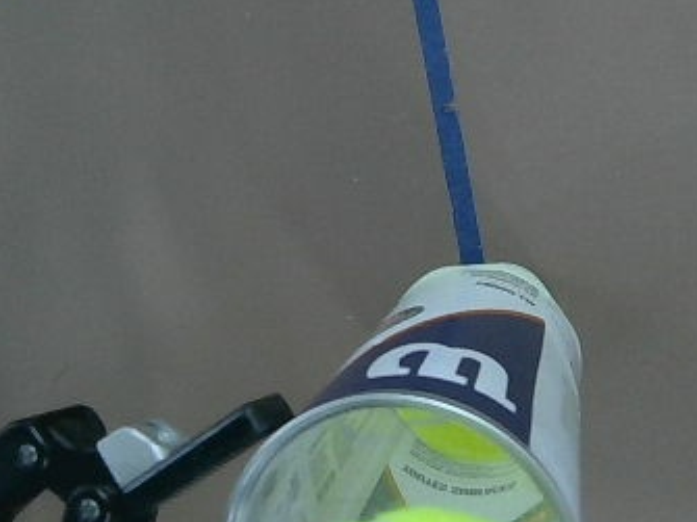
1. How long would a straight line from pixel 377,269 to pixel 610,304 be in centimetres?
9.7
2. What's the as-the-crow-flies distance from pixel 107,373 to pixel 562,520 in centimetres?
29.2
3. Tell me the distance from the viewpoint to pixel 610,304. Give it in centimetres.
38.7
